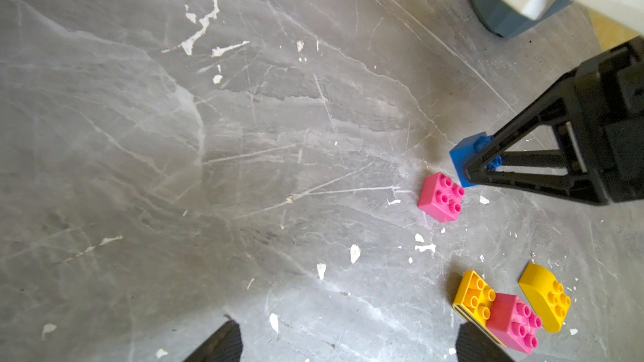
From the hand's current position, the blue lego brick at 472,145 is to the right.
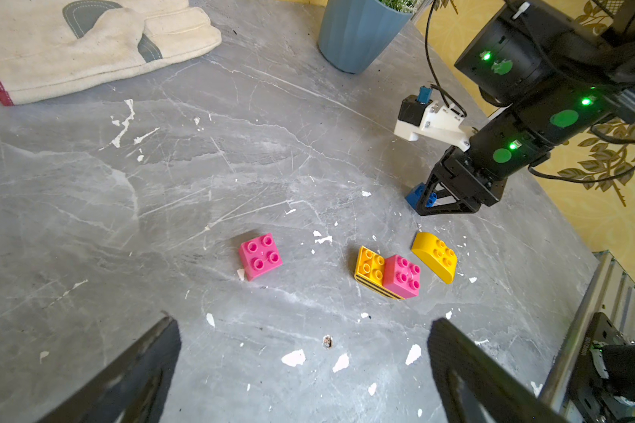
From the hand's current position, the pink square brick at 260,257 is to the left.
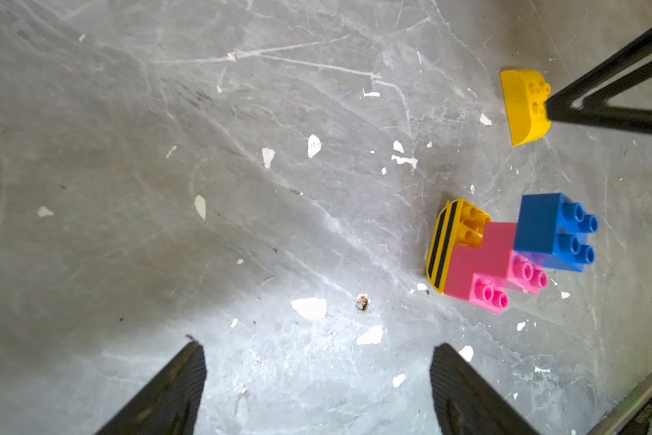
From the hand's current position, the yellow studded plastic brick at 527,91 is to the right.
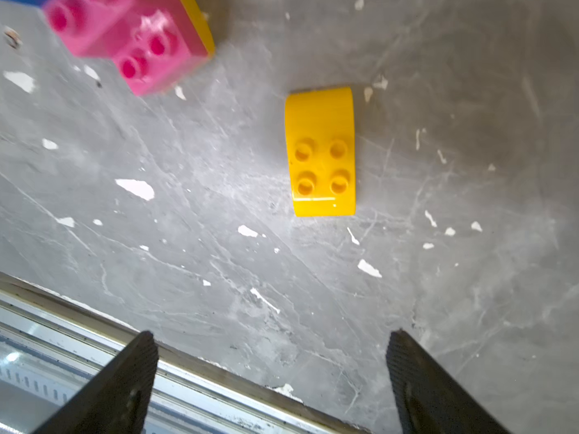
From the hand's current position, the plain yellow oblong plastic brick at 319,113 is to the right.
